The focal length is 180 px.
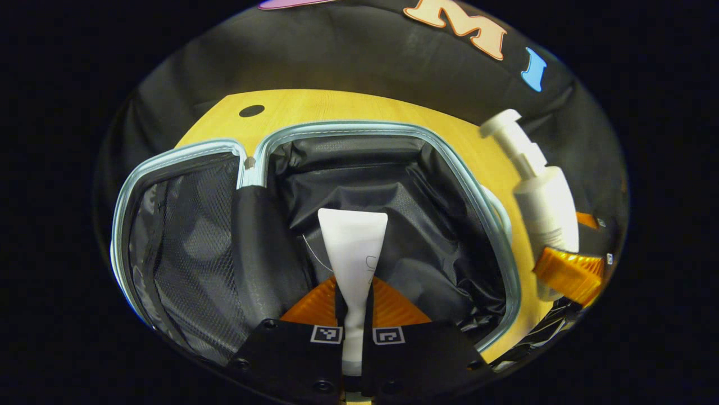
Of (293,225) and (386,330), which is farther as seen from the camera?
(293,225)

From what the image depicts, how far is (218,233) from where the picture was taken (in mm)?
115

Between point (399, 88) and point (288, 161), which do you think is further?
point (399, 88)

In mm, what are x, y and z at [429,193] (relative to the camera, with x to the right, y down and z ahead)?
(92, -18, 220)

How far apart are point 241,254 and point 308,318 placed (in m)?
0.06

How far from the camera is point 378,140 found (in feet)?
0.66

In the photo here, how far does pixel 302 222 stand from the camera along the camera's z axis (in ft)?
0.58

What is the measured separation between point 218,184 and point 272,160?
62mm

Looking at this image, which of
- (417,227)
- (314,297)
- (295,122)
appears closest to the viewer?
(314,297)

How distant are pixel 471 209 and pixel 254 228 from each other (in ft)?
0.67

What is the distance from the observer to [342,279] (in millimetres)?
121

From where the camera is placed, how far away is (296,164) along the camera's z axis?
180mm

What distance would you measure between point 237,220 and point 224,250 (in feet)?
0.12

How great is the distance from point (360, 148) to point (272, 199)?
118 mm

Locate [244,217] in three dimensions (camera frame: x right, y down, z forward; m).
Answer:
(-0.080, 0.009, 0.107)

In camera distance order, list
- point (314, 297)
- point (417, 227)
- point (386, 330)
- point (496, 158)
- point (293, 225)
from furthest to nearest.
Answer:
1. point (496, 158)
2. point (417, 227)
3. point (293, 225)
4. point (314, 297)
5. point (386, 330)

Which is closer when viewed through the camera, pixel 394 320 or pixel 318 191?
pixel 394 320

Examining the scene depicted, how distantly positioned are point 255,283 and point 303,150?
149mm

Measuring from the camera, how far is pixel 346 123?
0.18m

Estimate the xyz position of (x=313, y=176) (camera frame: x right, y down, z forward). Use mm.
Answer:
(-53, -38, 198)

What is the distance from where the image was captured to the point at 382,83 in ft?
1.25

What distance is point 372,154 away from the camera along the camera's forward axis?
0.20m

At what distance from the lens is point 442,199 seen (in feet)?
0.67
